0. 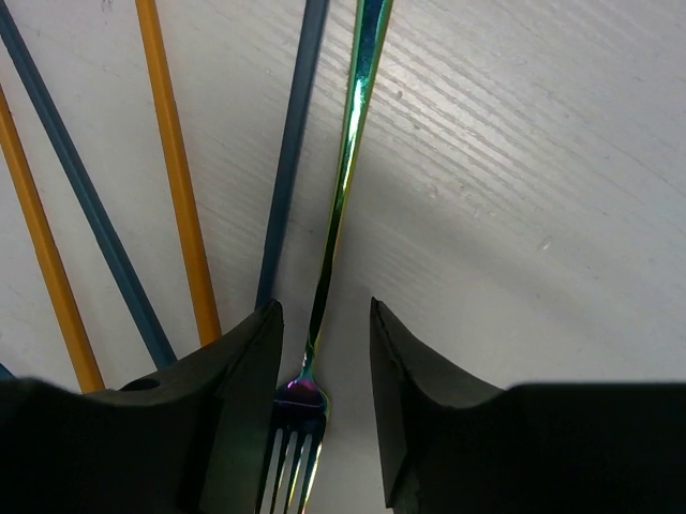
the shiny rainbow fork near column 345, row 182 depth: 14.5cm
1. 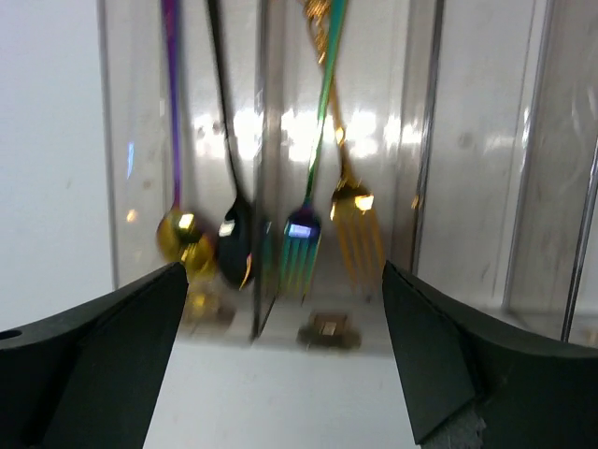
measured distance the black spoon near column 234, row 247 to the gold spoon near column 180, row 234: 3.9cm
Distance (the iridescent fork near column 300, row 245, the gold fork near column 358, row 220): 4.2cm
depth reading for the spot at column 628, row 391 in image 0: 3.4cm
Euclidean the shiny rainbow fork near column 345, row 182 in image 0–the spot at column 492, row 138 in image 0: 5.2cm
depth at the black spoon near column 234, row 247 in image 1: 23.8cm
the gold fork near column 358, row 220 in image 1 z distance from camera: 24.2cm
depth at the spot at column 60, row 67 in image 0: 13.9cm
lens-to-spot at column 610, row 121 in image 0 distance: 13.9cm
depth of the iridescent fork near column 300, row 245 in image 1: 23.8cm
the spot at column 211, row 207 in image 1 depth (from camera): 25.0cm
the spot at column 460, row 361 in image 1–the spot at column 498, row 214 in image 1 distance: 18.5cm
